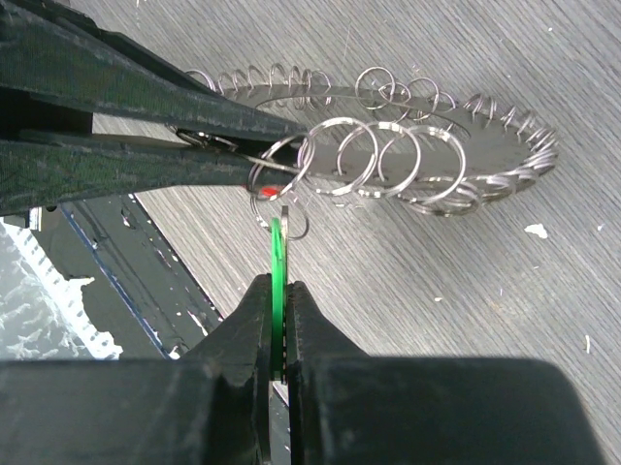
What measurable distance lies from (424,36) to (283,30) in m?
0.080

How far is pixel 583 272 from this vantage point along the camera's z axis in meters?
0.218

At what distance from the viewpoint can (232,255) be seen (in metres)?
0.281

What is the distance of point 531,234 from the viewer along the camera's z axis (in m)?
0.223

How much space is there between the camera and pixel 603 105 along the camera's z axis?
203 mm

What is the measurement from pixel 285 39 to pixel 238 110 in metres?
0.155

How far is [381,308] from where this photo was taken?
10.03 inches

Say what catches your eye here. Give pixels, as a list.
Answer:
- keyring (466,197)

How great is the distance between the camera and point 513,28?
0.687 ft

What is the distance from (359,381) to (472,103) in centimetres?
21.6

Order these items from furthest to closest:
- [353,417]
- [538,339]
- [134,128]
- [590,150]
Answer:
[134,128] > [538,339] > [590,150] > [353,417]

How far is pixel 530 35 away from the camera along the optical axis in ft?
0.682

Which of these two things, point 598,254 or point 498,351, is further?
point 498,351

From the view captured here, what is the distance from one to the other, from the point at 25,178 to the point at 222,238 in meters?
0.191

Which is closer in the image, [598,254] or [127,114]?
[127,114]

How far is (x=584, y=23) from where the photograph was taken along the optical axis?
7.89 inches

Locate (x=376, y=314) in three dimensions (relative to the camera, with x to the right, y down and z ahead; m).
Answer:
(0.040, 0.050, 0.257)

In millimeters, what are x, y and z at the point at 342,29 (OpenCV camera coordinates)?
(17, -113, 235)
